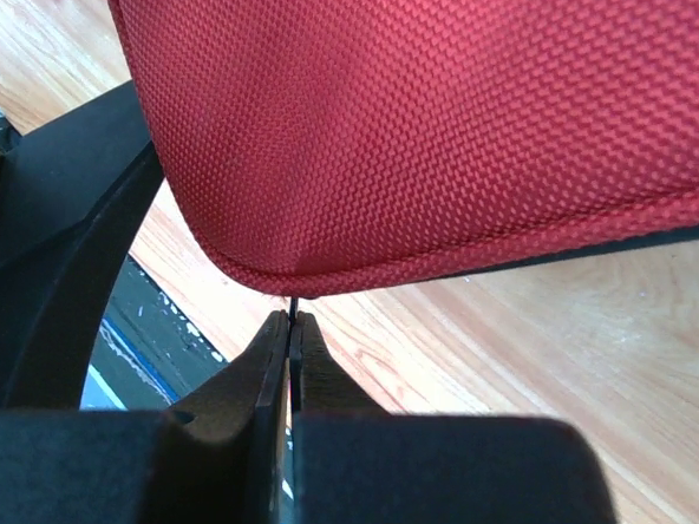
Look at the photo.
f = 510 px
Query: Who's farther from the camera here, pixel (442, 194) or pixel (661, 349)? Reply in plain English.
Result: Pixel (661, 349) is the farther one.
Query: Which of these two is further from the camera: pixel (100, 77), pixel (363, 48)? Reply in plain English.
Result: That would be pixel (100, 77).
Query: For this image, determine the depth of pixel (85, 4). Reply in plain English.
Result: That's 27.4 cm.
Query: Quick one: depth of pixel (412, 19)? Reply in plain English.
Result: Around 8.1 cm.
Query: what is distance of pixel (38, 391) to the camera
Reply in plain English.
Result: Estimated at 9.9 cm.
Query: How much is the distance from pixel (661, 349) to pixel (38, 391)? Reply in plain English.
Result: Around 17.4 cm, point to point.
